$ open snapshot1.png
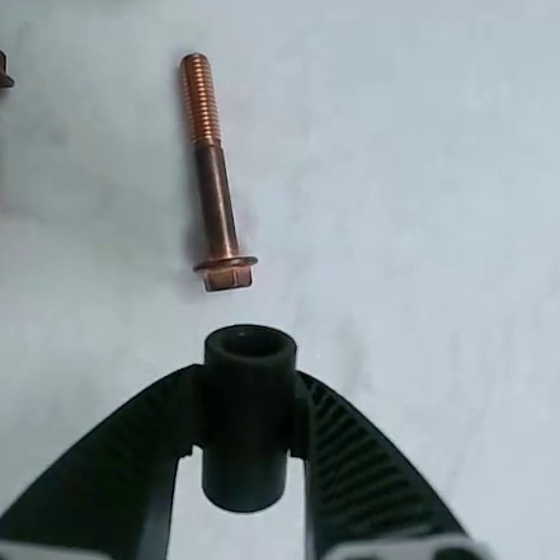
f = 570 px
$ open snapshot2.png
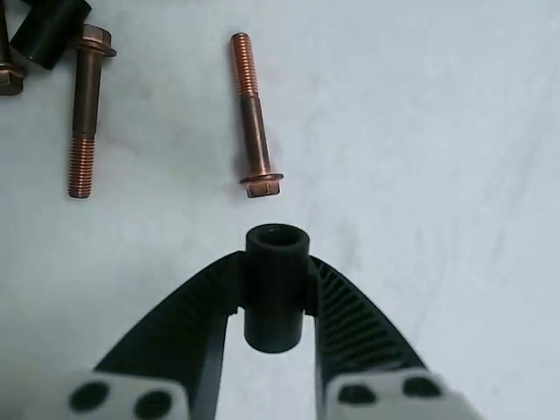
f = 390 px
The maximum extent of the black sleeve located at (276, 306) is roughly 4.4 centimetres.
